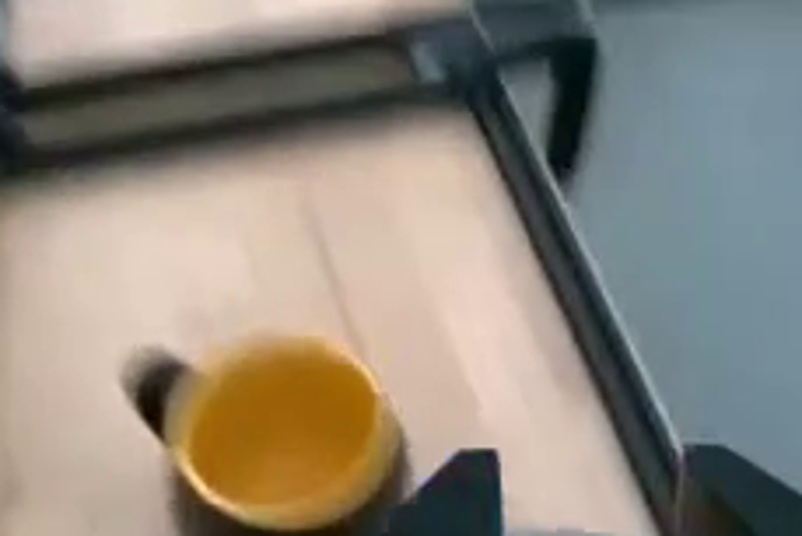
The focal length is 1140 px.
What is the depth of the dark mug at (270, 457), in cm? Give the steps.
Physical size ~ 9.2 cm
Endpoints: (172, 493), (392, 413)
Size in the image = sqrt((392 - 172)**2 + (493 - 413)**2) = 234 px
Depth = focal length * physical size / size in the image = 1140 * 9.2 / 234 = 44.8 cm
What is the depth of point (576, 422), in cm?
58.8
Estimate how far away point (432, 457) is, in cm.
57.2
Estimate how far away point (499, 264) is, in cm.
65.0
